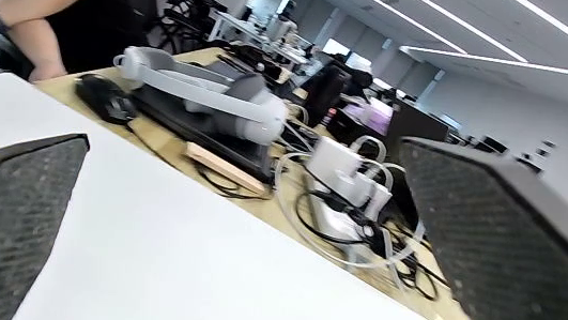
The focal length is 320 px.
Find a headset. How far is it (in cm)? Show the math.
Position in the image: (246, 110)
Edge pixels: (117, 67), (285, 117)
Size in pixels = sqrt((285 - 117)^2 + (117 - 67)^2) = 175 px
Real size ≈ 30.0 cm
Depth = focal length * real size / size in pixels = 320 * 30.0 / 175 = 54.9 cm
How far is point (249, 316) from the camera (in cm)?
29.3
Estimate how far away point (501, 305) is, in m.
0.060
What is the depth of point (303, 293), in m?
0.356
